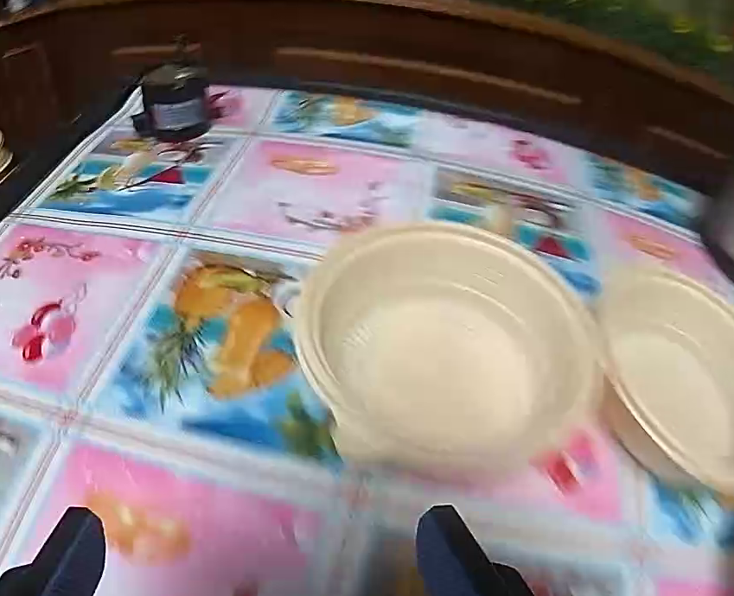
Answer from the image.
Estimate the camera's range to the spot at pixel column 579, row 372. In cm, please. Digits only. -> 23.0
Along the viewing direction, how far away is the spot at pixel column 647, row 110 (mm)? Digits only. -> 1037
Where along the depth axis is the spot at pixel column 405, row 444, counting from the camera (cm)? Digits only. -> 19.4
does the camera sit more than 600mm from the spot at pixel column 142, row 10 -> Yep.
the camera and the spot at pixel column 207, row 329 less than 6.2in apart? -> Nope.
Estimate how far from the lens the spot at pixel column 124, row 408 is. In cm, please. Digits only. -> 23.4
